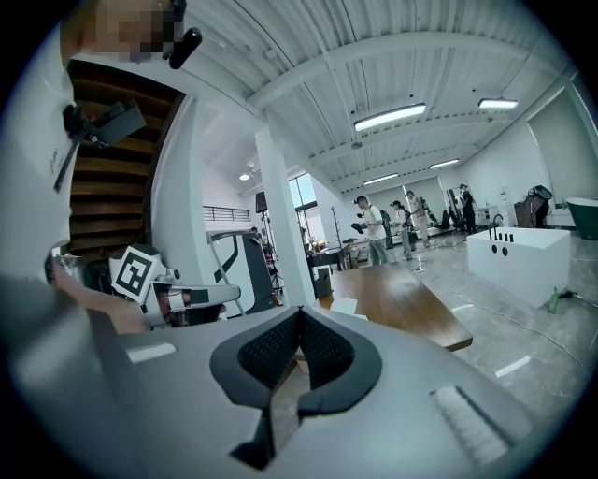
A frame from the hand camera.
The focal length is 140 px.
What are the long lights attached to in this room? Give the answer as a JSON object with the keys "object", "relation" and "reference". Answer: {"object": "long lights", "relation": "on", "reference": "ceiling"}
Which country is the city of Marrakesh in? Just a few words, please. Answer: Morocco, in North Africa
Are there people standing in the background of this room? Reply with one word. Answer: Yes
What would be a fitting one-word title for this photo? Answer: Workspace
what depth is pixel x=372, y=181 at Answer: about 4.04 metres
